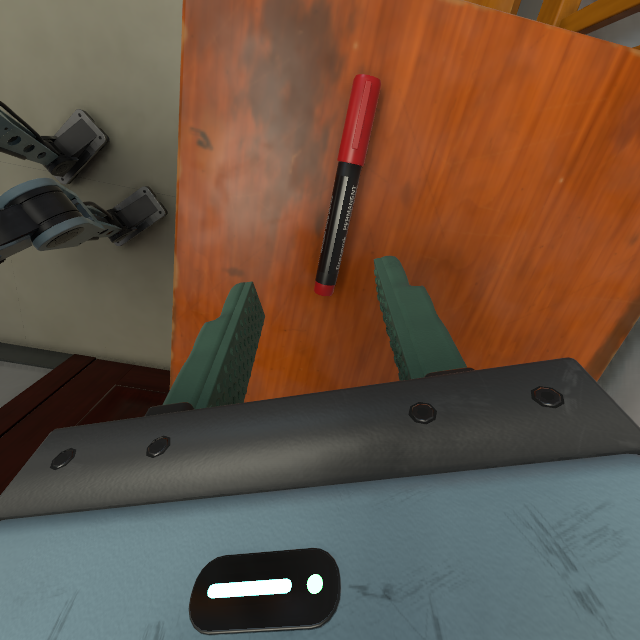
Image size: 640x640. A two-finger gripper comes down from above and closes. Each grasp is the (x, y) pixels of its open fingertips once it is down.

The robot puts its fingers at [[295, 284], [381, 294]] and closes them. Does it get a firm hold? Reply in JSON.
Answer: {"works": false, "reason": "off_balance"}

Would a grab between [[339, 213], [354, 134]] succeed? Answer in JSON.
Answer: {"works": false, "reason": "too_narrow"}

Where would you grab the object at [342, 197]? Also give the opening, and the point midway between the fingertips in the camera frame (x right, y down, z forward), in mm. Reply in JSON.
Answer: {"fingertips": [[315, 192], [368, 204]], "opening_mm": 38, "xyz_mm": [16, -85, 232]}

